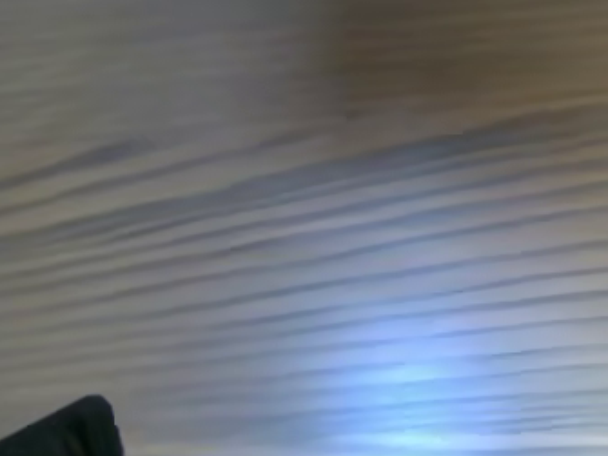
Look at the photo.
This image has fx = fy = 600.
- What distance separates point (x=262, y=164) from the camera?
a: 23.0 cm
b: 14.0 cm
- a: 23.0 cm
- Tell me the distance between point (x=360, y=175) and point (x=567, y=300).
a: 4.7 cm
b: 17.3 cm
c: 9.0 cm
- c: 9.0 cm
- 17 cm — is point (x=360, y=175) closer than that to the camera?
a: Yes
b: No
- b: No
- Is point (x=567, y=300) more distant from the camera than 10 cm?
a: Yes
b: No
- a: Yes
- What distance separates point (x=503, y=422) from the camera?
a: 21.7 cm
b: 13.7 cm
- a: 21.7 cm
